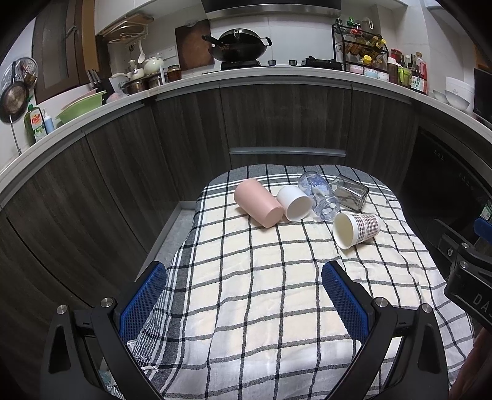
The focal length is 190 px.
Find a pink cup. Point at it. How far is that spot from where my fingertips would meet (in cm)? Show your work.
Where the fingertips would meet: pixel (243, 257), depth ≈ 13.1 cm
Pink cup: pixel (251, 196), depth ≈ 41.1 cm
Ahead = object depth − fingertip depth = 41.1 − 13.1 = 28.0 cm
Right of the fingertips ≈ 1.8 cm
Down from the fingertips ≈ -6.1 cm
Straight-line distance = √(ahead² + right² + down²) = √(28.0² + 1.8² + (-6.1)²) = 28.7 cm
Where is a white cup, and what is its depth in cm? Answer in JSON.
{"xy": [296, 203], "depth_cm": 39.3}
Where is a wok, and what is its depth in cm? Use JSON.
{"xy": [223, 52], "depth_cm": 72.6}
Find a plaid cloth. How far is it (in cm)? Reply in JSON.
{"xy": [245, 321], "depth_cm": 25.9}
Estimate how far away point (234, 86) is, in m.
0.70
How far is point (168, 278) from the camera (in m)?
0.33
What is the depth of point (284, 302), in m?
0.28
